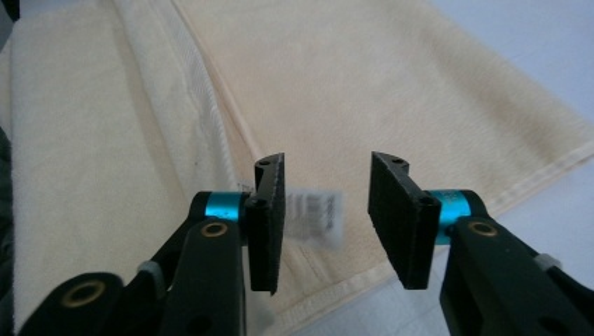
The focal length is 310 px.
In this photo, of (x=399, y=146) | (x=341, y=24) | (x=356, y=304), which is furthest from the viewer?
(x=341, y=24)

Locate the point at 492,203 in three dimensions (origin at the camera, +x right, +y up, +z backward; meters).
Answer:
(0.114, -0.021, -0.176)

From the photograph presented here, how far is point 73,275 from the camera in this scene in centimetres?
16.4

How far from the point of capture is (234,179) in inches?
7.33

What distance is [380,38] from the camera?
0.827 feet

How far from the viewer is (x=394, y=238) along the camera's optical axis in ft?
0.283

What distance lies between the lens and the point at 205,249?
0.204 feet

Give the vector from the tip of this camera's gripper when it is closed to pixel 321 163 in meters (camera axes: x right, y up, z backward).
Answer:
(0.007, 0.009, -0.082)

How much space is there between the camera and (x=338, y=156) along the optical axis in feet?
0.644

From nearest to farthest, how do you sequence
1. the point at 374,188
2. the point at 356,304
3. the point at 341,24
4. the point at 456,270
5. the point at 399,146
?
the point at 456,270
the point at 374,188
the point at 356,304
the point at 399,146
the point at 341,24

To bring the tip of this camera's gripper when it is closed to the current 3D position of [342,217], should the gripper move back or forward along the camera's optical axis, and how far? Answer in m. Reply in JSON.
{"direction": "forward", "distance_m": 0.062}

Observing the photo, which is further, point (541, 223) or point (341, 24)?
point (341, 24)

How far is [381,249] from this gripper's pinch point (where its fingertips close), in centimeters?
7.5

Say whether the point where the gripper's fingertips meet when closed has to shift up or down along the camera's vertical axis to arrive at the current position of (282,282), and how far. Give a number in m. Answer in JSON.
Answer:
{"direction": "down", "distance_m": 0.053}

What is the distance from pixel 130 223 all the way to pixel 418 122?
0.634 feet

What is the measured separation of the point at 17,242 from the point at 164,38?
18.6 cm

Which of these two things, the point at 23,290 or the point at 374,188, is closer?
the point at 374,188

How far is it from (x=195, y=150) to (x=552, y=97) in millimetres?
252

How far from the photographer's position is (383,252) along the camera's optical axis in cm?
16.4

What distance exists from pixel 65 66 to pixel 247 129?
0.174 m

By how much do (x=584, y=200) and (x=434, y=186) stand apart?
0.280 ft

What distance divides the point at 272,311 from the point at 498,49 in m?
0.256

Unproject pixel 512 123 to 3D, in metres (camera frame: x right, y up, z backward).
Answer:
(0.145, 0.029, -0.203)

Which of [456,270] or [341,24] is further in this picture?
[341,24]

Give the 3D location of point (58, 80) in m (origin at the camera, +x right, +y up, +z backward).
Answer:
(-0.192, 0.070, -0.243)

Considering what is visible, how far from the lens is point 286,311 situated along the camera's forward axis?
151 mm

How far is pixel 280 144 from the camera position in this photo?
203 millimetres
